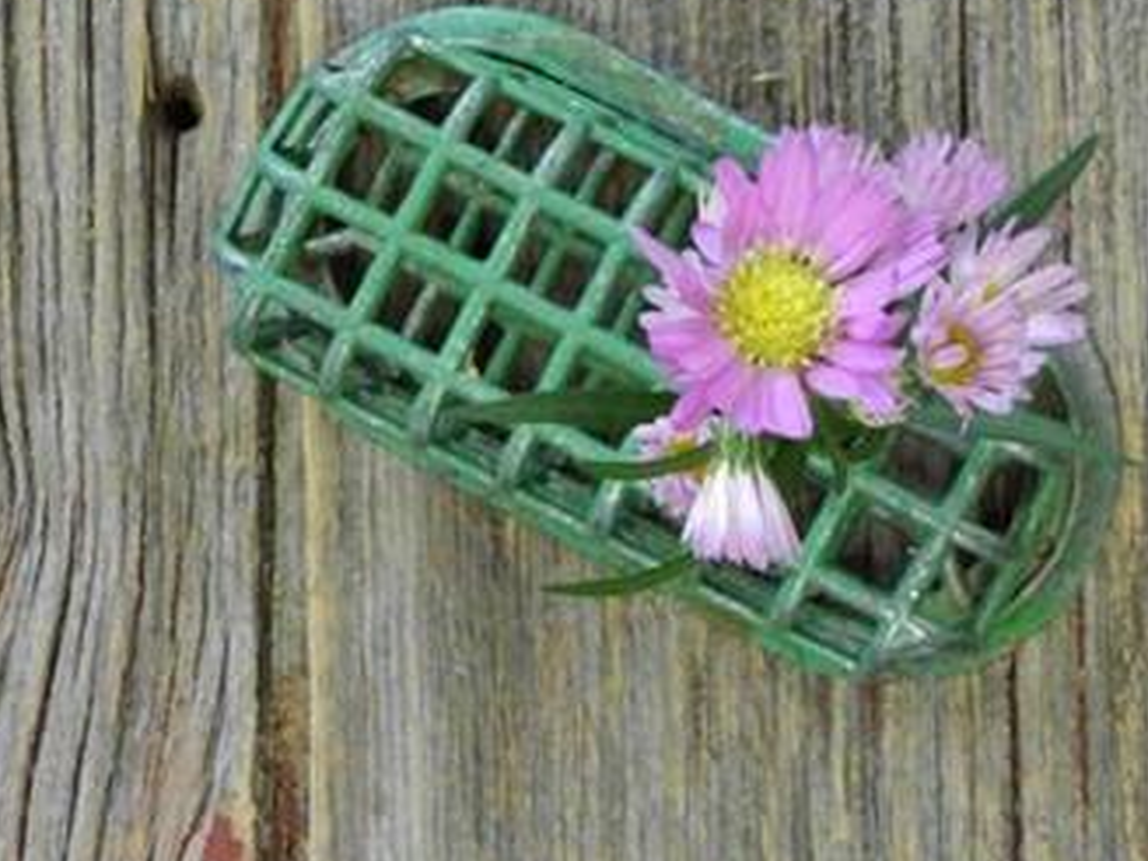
1. Can you tell how far the green leaf @ column 579, row 411 is from the camera in centimetres? Digits only.
44.0
2. Of the two, pixel column 390, row 789 and the bunch of pink flowers, which one is farther back?
pixel column 390, row 789
3. Tell me the distance from the camera to pixel column 96, row 201. [centimetres] Digits only.
52.3
4. From where this photo was taken, how far away is the pink daisy-like flower @ column 789, row 288 in centimetres? Digits only.
43.0
5. What distance separates pixel column 390, row 789 from the pink daisy-like flower @ column 789, row 288 in centimetres? Digits only.
11.8
